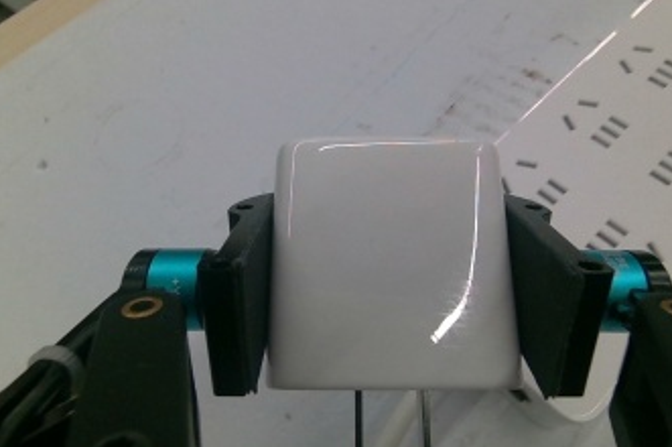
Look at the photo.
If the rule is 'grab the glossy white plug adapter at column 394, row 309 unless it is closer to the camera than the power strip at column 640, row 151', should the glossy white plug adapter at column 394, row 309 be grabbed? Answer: No
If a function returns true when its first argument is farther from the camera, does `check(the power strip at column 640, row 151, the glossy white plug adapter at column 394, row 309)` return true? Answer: Yes
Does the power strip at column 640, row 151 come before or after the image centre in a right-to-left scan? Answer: Before
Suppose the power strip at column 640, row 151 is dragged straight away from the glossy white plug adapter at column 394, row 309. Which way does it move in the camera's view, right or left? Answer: Right
